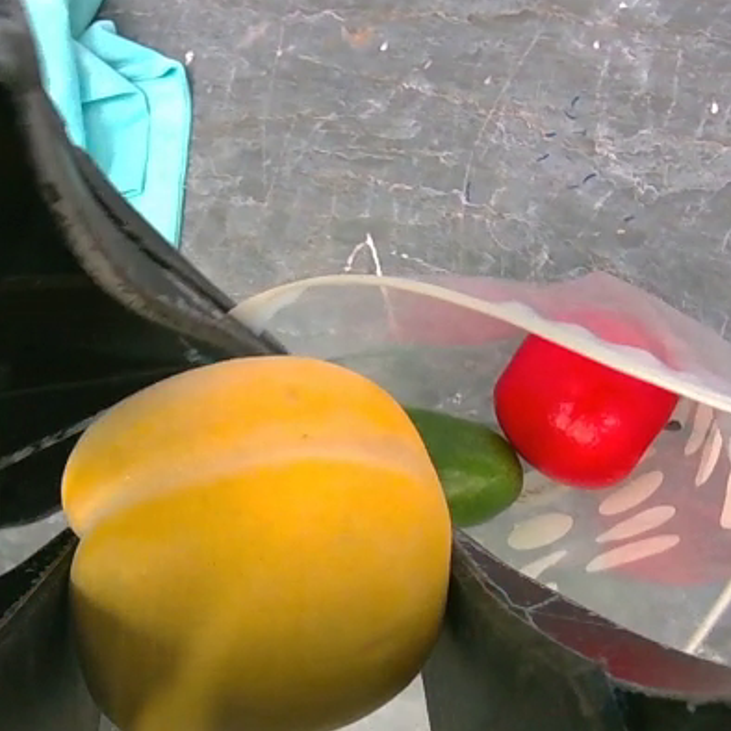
Query: A vertical partition drawn in the image halfway between the yellow fruit seen at (256, 546) and the red fruit seen at (581, 412) splits the picture in two. Which part holds the red fruit seen at (581, 412): left or right?
Result: right
Query: If your gaze crosses the photo side to side and lands on the yellow fruit seen at (256, 546) later than the red fruit seen at (581, 412), which edge is it heading toward, left or right?
Result: left
